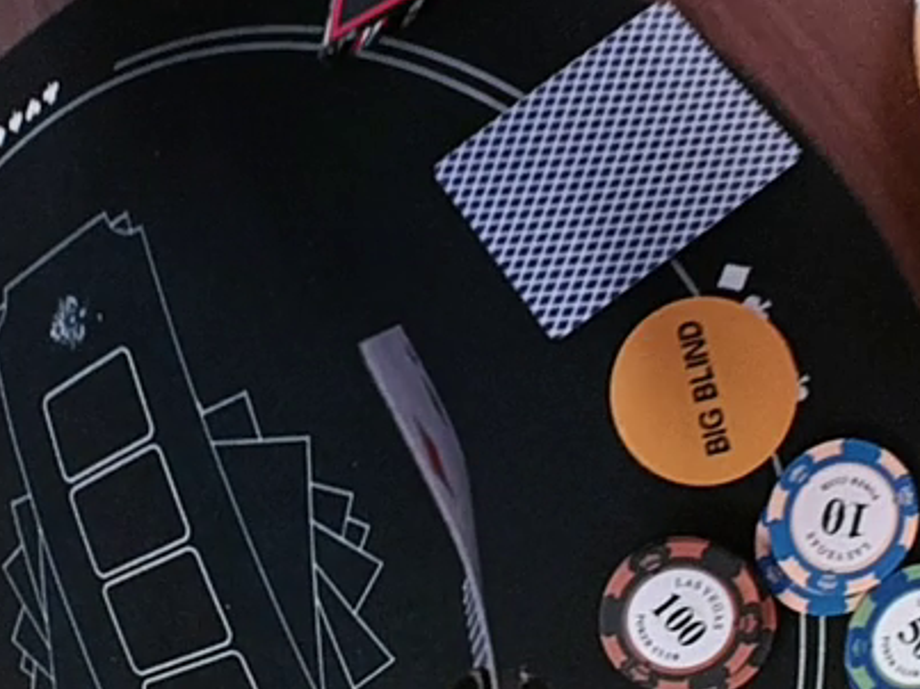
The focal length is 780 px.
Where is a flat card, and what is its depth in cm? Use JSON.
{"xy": [617, 165], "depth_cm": 21.0}
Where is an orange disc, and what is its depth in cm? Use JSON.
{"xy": [704, 391], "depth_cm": 19.1}
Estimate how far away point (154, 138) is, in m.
0.254
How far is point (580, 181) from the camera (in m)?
0.212
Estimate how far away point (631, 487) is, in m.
0.195
